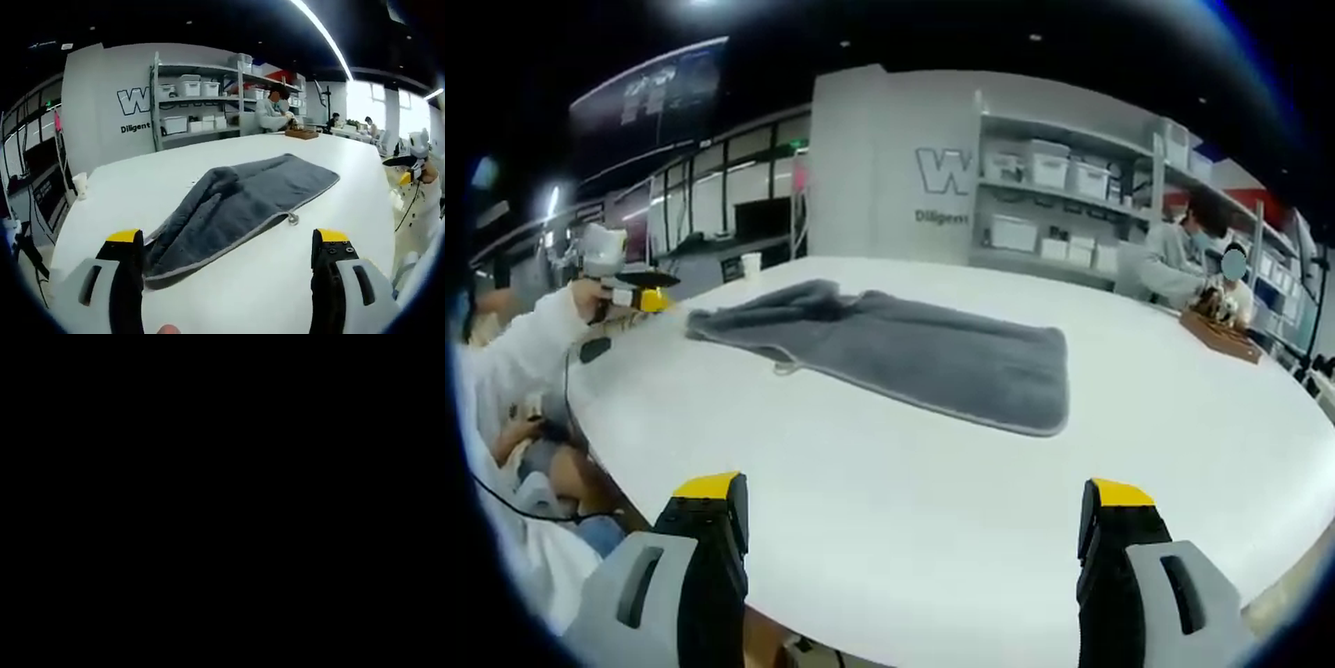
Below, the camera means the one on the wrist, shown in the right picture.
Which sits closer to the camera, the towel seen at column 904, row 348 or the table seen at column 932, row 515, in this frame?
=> The table, by the look of it.
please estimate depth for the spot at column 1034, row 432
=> Maybe 292 mm.
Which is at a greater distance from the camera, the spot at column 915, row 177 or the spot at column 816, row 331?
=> The spot at column 915, row 177, by depth.
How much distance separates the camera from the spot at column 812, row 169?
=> About 2480 mm from the camera.
